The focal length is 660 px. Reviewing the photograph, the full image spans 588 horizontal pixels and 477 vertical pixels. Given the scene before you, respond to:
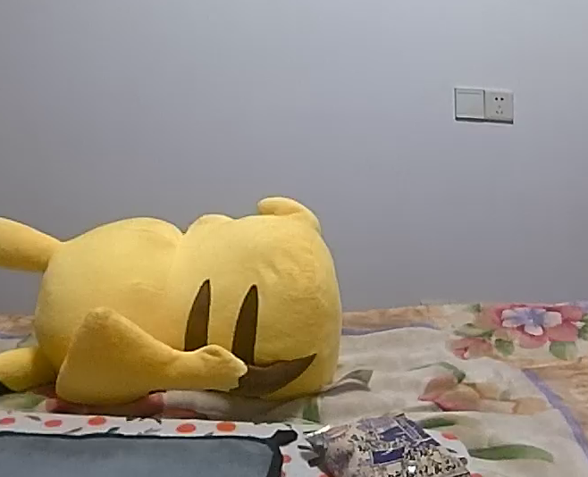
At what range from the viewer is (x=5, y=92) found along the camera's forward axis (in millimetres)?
1823

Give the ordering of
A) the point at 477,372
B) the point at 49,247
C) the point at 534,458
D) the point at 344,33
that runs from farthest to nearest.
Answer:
the point at 344,33, the point at 477,372, the point at 49,247, the point at 534,458

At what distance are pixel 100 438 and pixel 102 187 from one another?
133.8 cm

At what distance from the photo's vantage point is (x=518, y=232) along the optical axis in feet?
6.05

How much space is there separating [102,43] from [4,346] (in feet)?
3.63

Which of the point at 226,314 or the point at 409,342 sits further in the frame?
the point at 409,342

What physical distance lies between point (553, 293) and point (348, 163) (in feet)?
2.34

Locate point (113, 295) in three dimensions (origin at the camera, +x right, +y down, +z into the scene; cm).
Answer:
(-21.0, 6.4, 75.7)

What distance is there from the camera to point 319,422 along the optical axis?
0.75 metres

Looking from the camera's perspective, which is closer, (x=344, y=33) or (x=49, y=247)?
(x=49, y=247)

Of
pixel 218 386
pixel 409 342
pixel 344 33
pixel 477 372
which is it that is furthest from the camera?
pixel 344 33

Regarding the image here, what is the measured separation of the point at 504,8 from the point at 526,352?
1.19 meters

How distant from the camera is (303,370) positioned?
76.6 centimetres

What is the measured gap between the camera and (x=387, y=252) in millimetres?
1864

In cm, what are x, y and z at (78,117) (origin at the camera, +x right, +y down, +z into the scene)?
(-61.0, -36.6, 183.2)

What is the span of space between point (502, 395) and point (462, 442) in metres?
0.19

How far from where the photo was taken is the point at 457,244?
185.6 centimetres

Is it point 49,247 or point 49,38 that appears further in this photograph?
point 49,38

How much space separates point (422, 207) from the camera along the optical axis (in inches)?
72.65

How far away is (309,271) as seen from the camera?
2.542 ft

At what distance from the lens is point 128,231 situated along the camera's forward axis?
0.82 metres

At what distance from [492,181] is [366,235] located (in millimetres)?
396

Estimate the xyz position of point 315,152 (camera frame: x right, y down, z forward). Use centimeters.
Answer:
(6.2, -24.0, 183.5)
